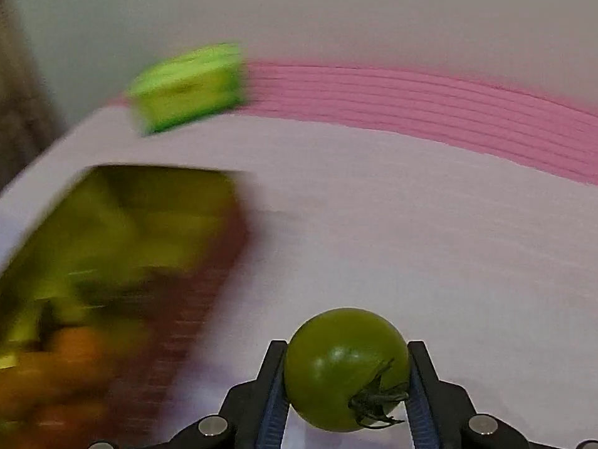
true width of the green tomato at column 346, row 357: 1.4 in.
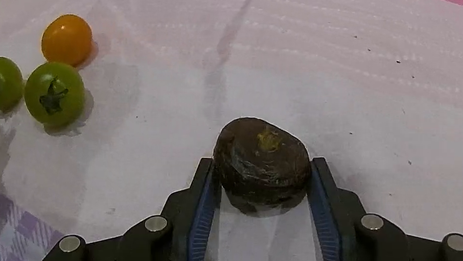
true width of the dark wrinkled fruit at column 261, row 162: 1.5 in.
